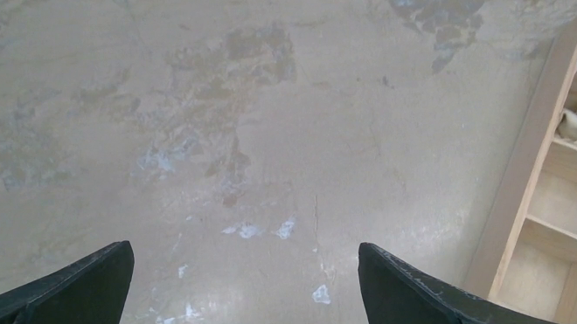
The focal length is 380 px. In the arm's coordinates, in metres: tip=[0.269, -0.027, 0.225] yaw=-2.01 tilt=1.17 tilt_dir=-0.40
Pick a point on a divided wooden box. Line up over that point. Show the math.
Divided wooden box: at (550, 263)
Spot straight below the gripper: (274, 288)
Offset right in the picture: about 0.253 m
Offset up in the picture: about 0.021 m
Picture right, in the arm's axes = (cos(yaw), sin(yaw)) = (cos(-2.01), sin(-2.01)) = (-0.425, -0.905)
Picture up, in the arm's axes = (-sin(yaw), cos(yaw)) = (0.905, -0.425)
Move = offset right * picture right + offset up * picture up = 0.253 * (-0.425, -0.905) + 0.021 * (0.905, -0.425) = (-0.089, -0.238) m
New position = tip + move = (0.269, -0.027) + (-0.089, -0.238) = (0.180, -0.265) m
Distance to move = sqrt((-0.089)^2 + (-0.238)^2) = 0.254 m
Lined up before moving (within 0.02 m)? 0.254 >= 0.02, so no
